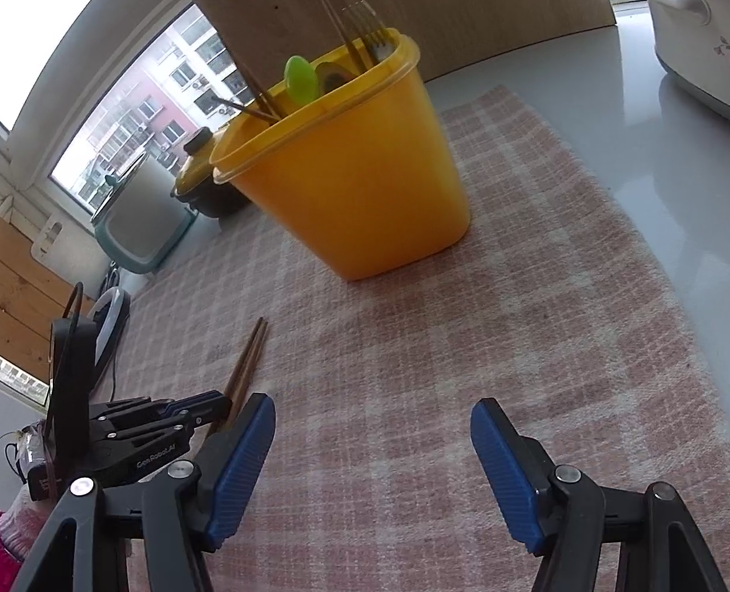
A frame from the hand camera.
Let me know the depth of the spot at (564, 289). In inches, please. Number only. 7.6
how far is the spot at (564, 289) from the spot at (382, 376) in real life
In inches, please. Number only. 5.0
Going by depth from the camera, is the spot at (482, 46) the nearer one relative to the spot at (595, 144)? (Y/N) N.
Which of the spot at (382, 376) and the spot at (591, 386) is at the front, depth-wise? spot at (591, 386)
